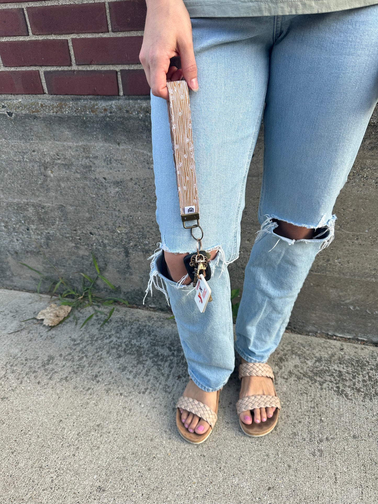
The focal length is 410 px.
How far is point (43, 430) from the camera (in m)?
0.78
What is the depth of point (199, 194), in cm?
57.0
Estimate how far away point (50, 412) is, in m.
0.81
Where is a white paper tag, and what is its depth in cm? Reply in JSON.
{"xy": [202, 293], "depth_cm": 59.0}
